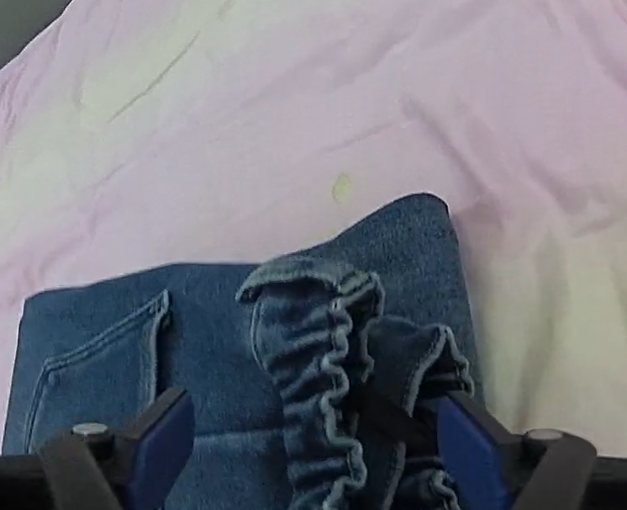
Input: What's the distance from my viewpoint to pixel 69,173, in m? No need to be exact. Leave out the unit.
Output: 0.69
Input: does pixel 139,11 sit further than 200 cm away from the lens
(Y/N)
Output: N
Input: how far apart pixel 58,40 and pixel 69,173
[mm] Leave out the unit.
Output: 382
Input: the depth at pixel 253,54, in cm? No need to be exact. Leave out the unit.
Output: 54
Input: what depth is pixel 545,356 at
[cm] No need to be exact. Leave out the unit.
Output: 26
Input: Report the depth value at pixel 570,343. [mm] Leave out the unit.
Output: 257
